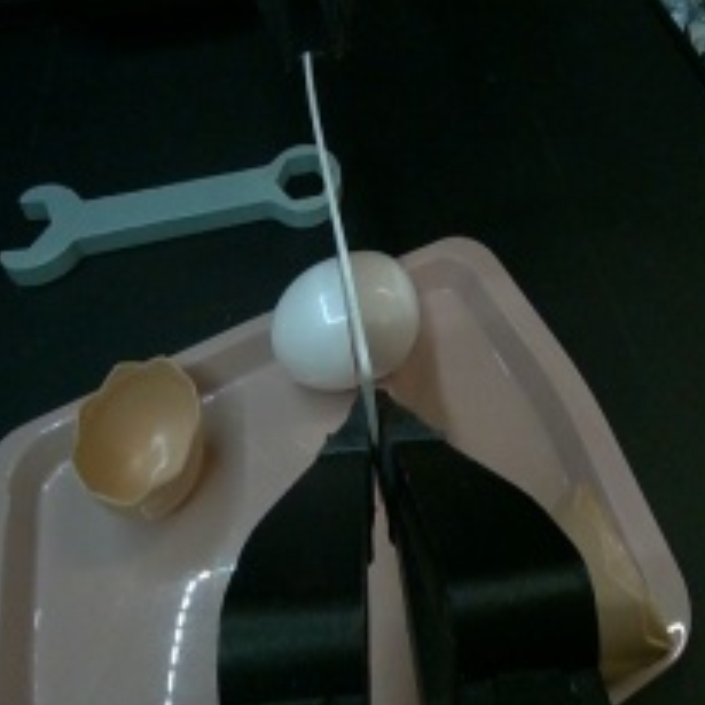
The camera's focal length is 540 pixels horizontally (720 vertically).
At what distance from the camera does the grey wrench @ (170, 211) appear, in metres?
0.245

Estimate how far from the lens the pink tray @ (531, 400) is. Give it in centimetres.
20.5

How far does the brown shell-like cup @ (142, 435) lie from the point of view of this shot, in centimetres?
19.7

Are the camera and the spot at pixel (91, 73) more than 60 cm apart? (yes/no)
no

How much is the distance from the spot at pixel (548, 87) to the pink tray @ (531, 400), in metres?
0.159

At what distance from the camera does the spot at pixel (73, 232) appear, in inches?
9.5

